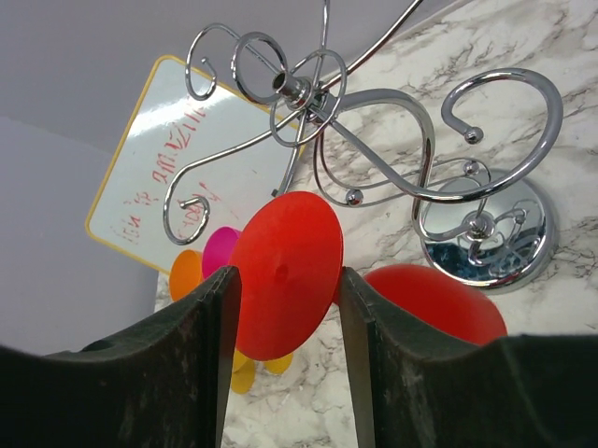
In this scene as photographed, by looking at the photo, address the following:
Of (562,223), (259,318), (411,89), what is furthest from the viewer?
(411,89)

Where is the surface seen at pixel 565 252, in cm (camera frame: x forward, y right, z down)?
(37.2, 27.1, 2.6)

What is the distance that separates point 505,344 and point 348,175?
1.855 feet

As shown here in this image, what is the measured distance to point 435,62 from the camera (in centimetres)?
53.0

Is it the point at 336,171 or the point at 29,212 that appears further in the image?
the point at 29,212

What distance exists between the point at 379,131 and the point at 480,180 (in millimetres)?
192

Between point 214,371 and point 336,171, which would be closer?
point 214,371

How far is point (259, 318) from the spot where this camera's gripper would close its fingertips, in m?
0.02

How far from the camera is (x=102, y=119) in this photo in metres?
0.81

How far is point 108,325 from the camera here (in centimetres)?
85.8

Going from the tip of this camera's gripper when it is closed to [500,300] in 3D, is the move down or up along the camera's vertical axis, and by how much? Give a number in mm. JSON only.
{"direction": "down", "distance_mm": 62}

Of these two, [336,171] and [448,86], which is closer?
[448,86]

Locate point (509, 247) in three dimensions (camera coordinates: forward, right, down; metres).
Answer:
(0.388, 0.222, 0.023)

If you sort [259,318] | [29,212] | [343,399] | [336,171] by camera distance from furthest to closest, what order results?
[29,212]
[336,171]
[343,399]
[259,318]

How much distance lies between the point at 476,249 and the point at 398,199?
140 mm

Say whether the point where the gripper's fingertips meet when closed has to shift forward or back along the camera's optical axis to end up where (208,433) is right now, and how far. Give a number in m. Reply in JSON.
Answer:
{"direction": "back", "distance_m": 0.052}

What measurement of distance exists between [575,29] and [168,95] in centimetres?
56.7

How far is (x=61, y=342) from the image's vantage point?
77.9cm

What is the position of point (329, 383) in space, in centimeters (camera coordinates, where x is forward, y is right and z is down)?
(52.1, 3.9, 22.4)

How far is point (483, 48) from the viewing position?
48.5 centimetres

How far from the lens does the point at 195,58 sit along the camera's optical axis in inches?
24.75

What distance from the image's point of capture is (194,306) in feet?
0.32

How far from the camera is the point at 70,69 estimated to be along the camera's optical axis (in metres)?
0.65

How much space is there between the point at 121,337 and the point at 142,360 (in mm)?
21

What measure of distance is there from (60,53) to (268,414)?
2.286ft

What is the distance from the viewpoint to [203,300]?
104 mm

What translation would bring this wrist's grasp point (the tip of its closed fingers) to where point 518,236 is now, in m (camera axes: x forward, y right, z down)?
(0.236, 0.235, -0.009)
